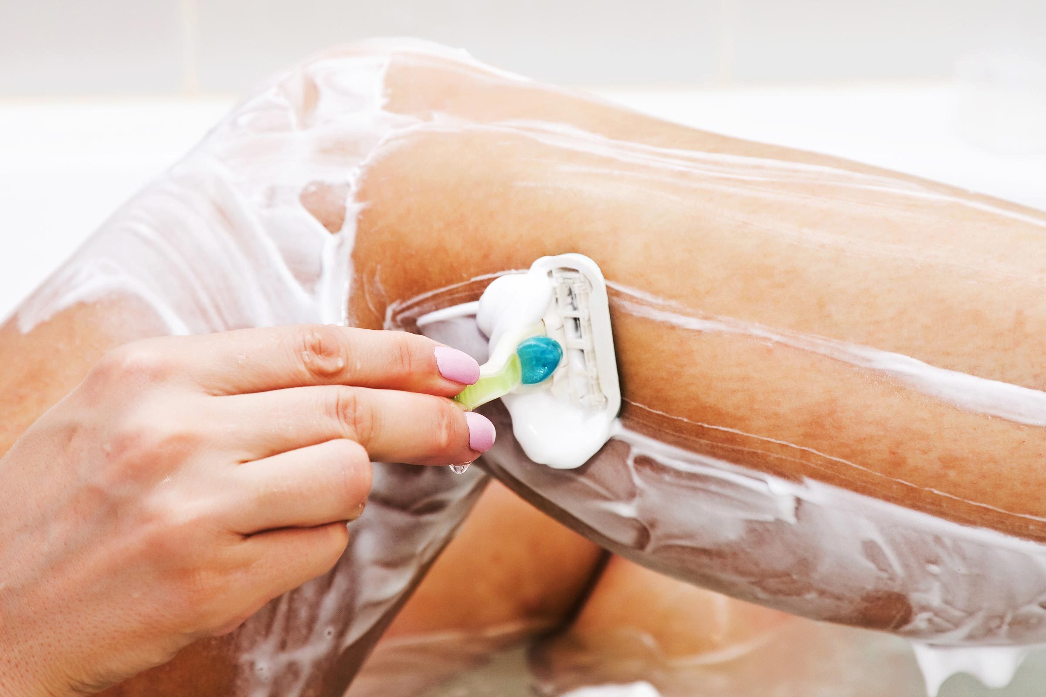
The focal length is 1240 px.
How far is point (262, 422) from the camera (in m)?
0.253
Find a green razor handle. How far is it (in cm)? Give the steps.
Location: (515, 372)
Edges: (460, 404), (561, 346)
Apparent span = √((561 - 460)² + (404 - 346)²) = 116 px
Physical span ≈ 2.7 cm
Depth = focal length · physical span / apparent span = 1240 · 2.7 / 116 = 28.9 cm
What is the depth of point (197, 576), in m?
0.250
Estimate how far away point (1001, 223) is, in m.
0.296
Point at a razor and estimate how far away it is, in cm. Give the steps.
Location: (551, 358)
Edges: (541, 258), (560, 467)
Apparent span = √((560 - 541)² + (467 - 258)²) = 210 px
Physical span ≈ 5.1 cm
Depth = focal length · physical span / apparent span = 1240 · 5.1 / 210 = 30.1 cm
